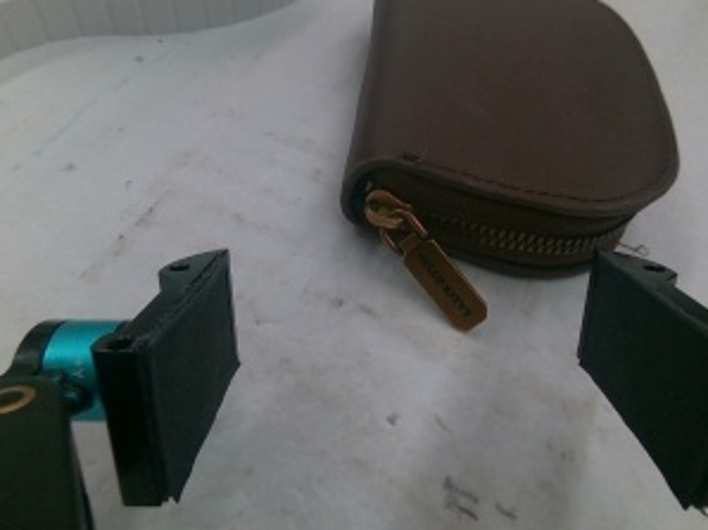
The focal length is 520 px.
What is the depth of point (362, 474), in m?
0.106
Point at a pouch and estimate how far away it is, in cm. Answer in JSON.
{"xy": [511, 148], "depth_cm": 12.6}
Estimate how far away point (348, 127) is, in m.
0.161
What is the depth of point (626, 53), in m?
0.156
